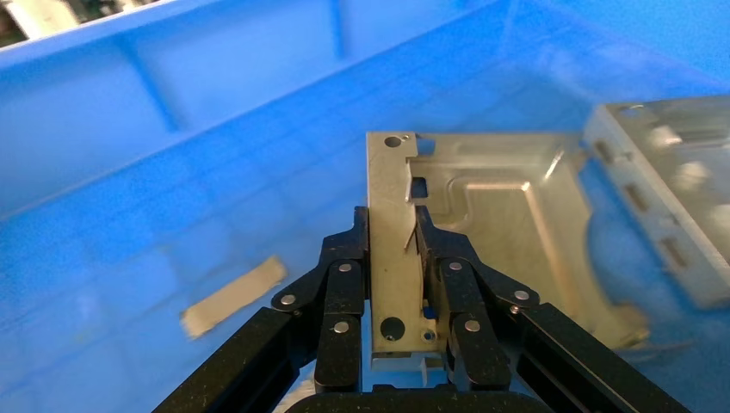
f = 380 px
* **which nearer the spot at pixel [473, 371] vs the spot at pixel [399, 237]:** the spot at pixel [473, 371]
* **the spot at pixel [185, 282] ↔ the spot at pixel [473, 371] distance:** 18 centimeters
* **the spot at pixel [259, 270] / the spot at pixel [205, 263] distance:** 3 centimeters
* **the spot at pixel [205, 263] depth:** 22 centimeters
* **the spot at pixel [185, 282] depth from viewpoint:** 21 centimeters
